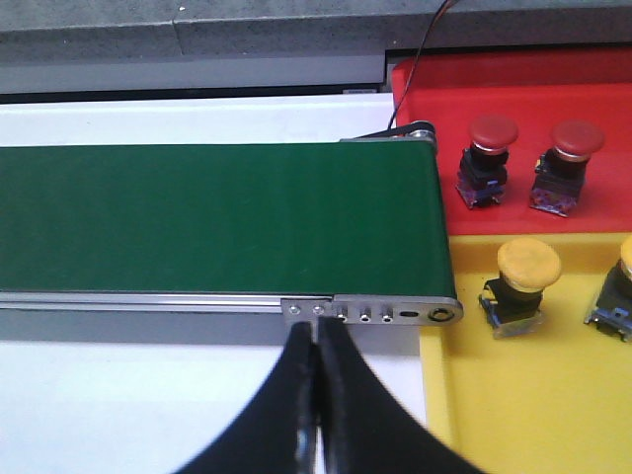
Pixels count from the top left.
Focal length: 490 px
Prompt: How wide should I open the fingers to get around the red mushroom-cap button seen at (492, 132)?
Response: about 0.035 meters

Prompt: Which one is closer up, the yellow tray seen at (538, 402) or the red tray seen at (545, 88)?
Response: the yellow tray

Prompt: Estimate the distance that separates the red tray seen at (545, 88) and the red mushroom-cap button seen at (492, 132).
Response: about 0.208 meters

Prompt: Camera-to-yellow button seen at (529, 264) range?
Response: about 0.302 meters

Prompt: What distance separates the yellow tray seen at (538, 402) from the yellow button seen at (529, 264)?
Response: about 0.094 meters

